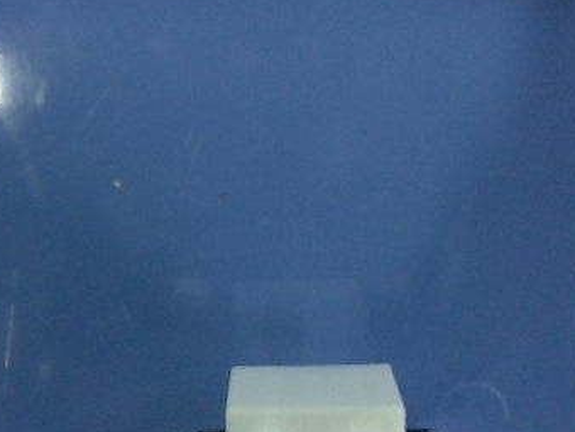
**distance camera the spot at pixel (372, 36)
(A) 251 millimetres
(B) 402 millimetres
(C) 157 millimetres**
C

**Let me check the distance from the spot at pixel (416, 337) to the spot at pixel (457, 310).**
11 millimetres

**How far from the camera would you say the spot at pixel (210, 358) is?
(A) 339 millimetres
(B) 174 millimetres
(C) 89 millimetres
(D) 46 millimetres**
B

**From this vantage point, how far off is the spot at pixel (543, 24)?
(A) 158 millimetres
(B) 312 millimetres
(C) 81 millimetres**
A

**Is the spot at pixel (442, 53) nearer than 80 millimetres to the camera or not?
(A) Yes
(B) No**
B

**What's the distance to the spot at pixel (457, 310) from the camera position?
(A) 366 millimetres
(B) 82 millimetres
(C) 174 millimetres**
C

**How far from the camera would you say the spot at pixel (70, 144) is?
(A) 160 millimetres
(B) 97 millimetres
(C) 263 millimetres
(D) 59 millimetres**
A

